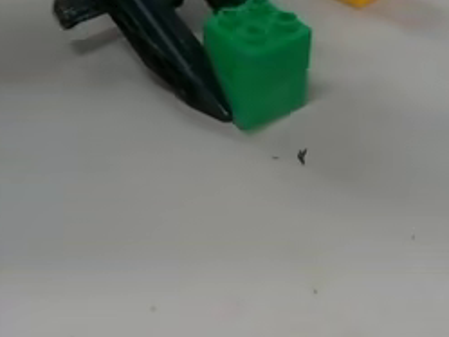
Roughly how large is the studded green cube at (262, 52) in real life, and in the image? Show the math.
Real size ≈ 4.6 cm
Edges: (244, 5), (286, 112)
Size in pixels = sqrt((286 - 244)^2 + (112 - 5)^2) = 115 px
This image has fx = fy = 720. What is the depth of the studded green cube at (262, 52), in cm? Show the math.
Depth = focal length * real size / size in pixels = 720 * 4.6 / 115 = 28.8 cm
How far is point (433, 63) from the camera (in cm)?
31.1
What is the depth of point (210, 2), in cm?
32.8
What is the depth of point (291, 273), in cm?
23.1
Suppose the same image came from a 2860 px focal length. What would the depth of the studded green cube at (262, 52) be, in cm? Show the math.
Depth = focal length * real size / size in pixels = 2860 * 4.6 / 115 = 114.4 cm
